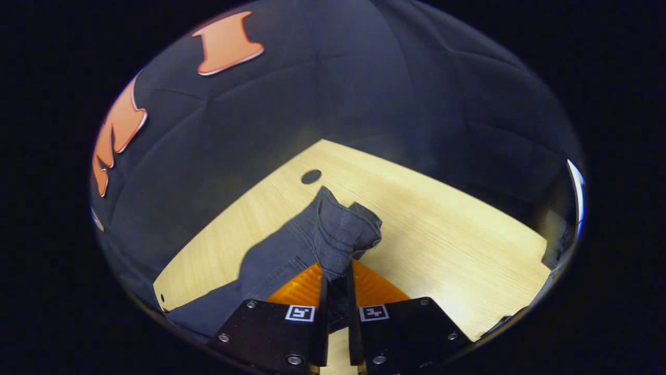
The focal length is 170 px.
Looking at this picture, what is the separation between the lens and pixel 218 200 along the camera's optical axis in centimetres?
34.8

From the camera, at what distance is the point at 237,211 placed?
0.361m

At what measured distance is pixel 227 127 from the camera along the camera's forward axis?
0.259 meters

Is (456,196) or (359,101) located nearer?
(456,196)

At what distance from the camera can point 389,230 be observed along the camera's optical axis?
0.233 m

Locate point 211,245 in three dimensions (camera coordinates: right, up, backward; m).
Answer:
(-0.294, -0.146, -0.300)

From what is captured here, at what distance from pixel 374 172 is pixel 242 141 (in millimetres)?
302

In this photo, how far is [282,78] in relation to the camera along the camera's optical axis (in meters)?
0.273

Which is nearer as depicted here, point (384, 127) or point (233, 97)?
point (233, 97)

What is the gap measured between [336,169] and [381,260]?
25.6cm

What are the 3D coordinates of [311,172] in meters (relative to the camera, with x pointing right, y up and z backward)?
(-0.055, 0.053, -0.400)

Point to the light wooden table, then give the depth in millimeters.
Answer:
[442,234], 199 millimeters

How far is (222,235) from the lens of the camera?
12.41 inches

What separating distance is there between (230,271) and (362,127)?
0.540m

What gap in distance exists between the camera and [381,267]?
0.192 metres

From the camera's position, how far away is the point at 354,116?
429 millimetres

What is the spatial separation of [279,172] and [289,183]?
74 millimetres

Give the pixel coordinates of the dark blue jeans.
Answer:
(292, 255)

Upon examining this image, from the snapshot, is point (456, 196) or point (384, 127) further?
point (384, 127)
